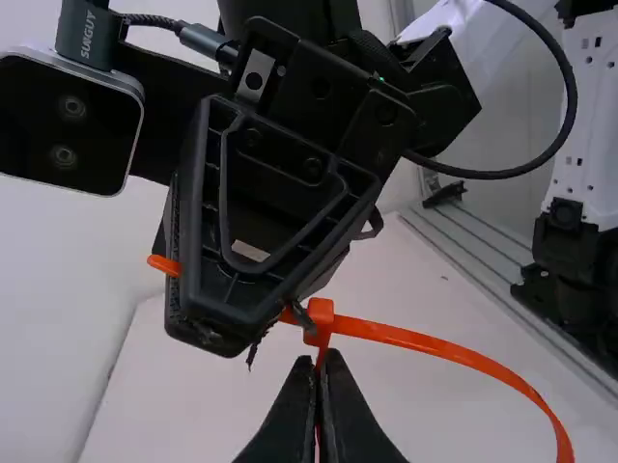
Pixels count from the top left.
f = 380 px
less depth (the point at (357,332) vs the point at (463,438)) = The point at (357,332).
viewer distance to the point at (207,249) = 8.2 cm.
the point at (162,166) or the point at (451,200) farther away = The point at (451,200).
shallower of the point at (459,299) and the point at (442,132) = The point at (442,132).
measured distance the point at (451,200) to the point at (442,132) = 68.6 cm.
